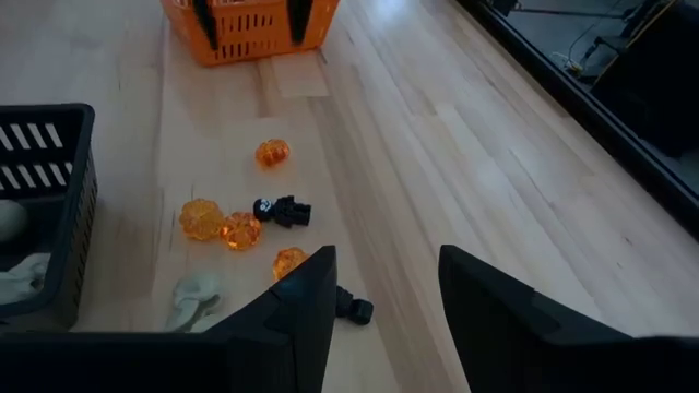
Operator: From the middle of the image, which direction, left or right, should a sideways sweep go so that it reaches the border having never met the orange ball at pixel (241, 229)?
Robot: Right.
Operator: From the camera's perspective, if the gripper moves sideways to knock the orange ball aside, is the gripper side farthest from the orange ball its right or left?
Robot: Right.
